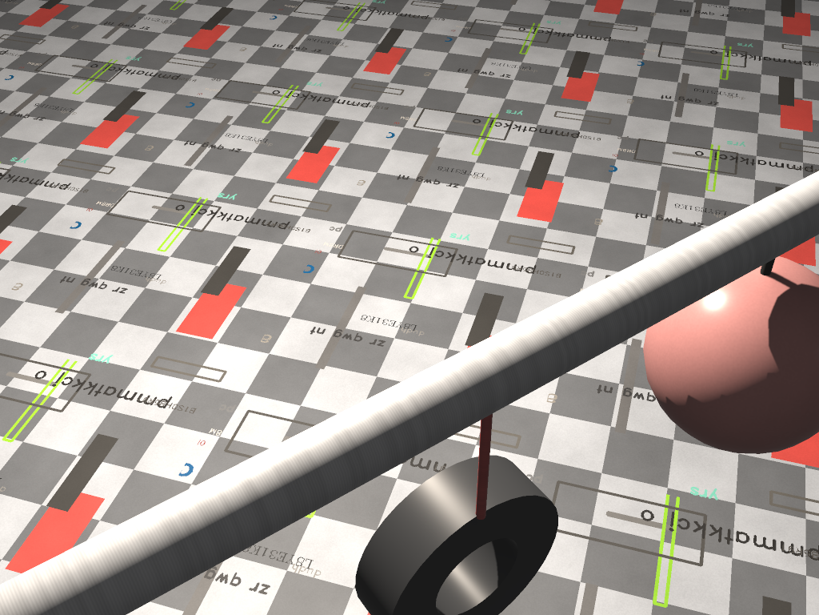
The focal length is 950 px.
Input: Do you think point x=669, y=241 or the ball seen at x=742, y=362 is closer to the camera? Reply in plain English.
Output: It looks like the ball seen at x=742, y=362 is nearer.
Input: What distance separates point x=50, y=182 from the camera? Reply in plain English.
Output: 28.2 in or so.
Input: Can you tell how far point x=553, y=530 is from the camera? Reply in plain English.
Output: Around 12.1 in.
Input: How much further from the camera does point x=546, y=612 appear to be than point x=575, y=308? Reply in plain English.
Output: Around 7.9 in, I think.
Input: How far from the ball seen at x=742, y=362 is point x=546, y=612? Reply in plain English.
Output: Around 8.0 in, point to point.
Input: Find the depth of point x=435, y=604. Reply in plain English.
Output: The depth is 11.3 in.
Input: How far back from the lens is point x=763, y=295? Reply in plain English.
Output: Around 11.4 in.
